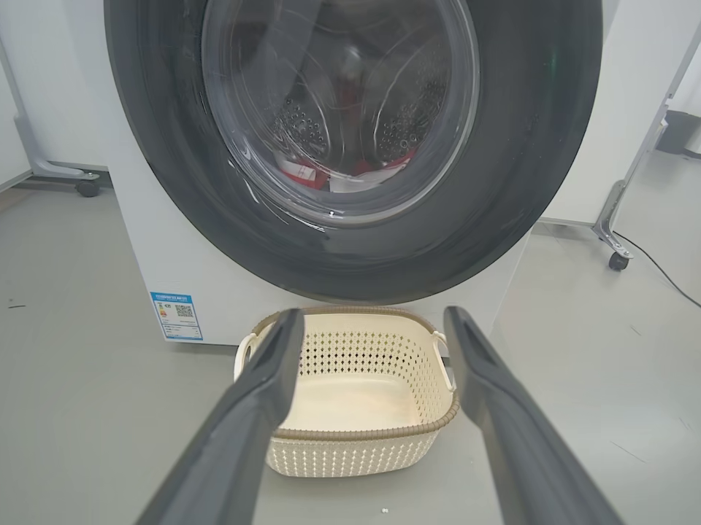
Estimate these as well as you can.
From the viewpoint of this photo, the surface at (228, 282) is 44.7 cm away.
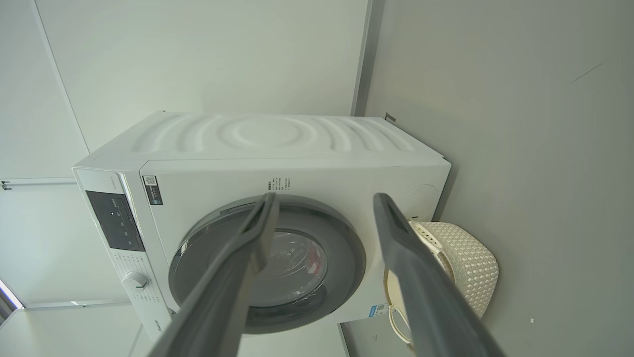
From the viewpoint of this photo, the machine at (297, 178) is 44.8 cm away.
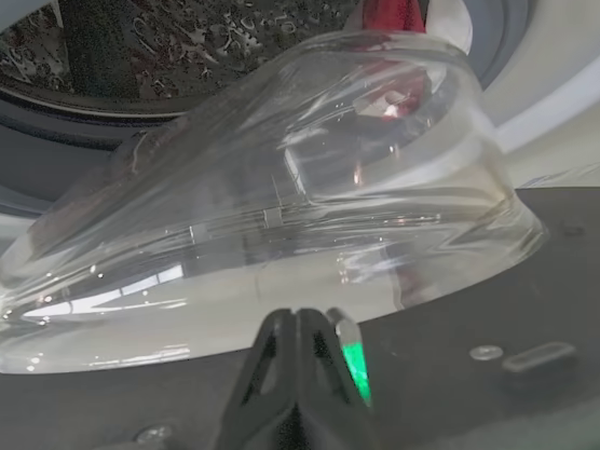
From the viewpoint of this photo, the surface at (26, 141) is 30.5 cm away.
